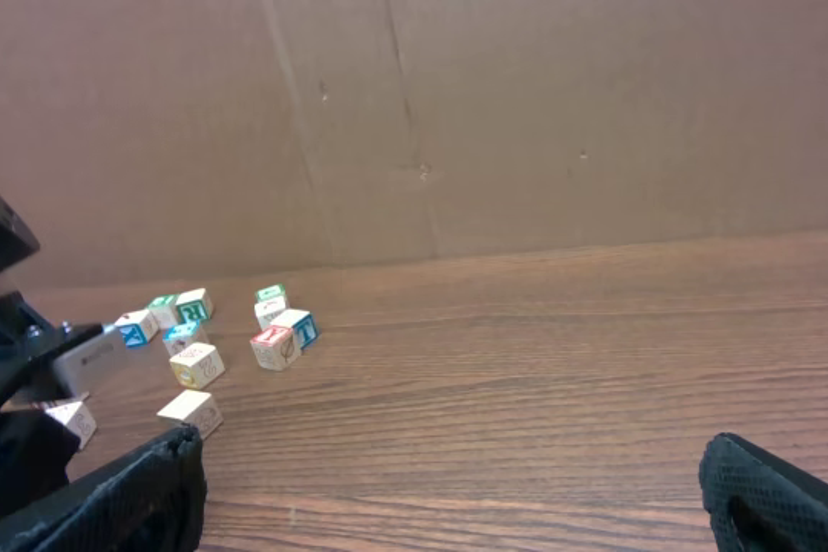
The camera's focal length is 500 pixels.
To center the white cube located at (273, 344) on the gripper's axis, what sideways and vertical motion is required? Left by 7.1 inches, down by 7.1 inches.
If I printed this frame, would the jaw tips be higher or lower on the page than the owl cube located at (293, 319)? Lower.
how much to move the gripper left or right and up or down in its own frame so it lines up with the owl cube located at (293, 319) Left by 6.8 inches, down by 6.9 inches.
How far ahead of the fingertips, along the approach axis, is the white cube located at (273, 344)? 12.6 inches.
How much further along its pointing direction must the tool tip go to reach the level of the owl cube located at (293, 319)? 14.1 inches.
